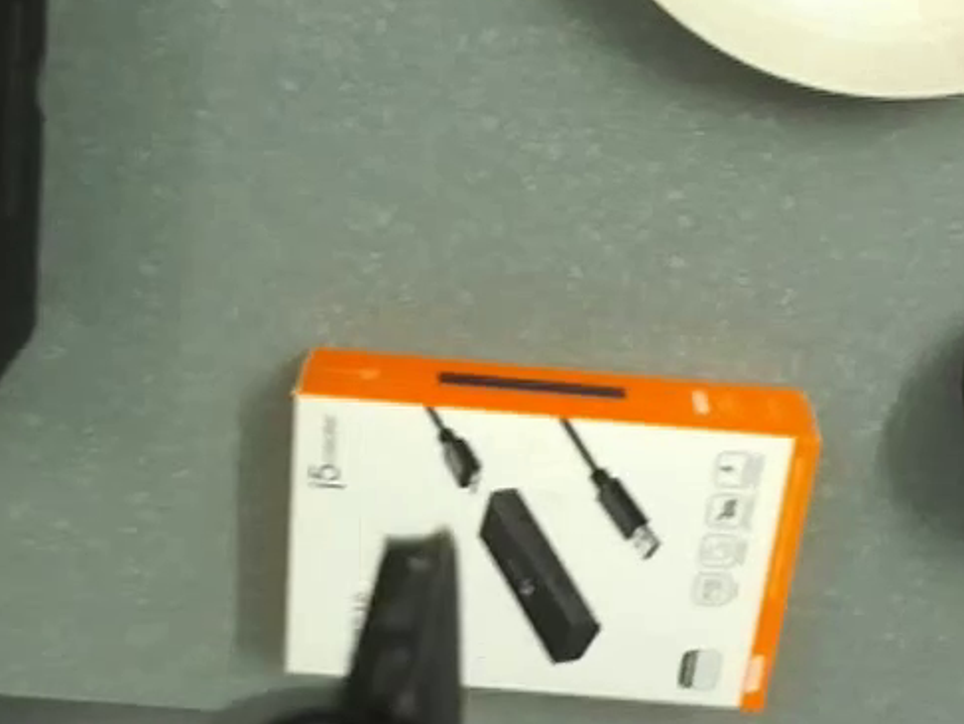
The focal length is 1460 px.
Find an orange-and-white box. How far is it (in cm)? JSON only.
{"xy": [615, 488], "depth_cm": 54.8}
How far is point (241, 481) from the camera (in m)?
0.60
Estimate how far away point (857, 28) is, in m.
0.50
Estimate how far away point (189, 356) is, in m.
0.57
